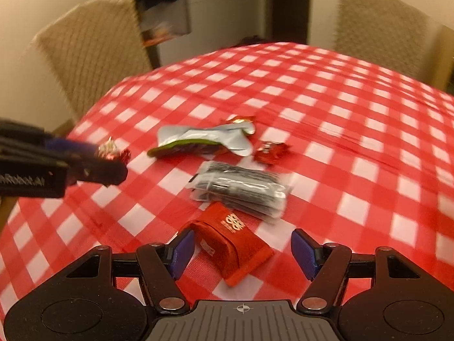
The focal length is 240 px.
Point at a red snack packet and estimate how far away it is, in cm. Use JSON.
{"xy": [237, 251], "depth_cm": 15.5}
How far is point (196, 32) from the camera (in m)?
2.003
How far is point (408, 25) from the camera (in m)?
0.711
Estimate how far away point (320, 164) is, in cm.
24.2
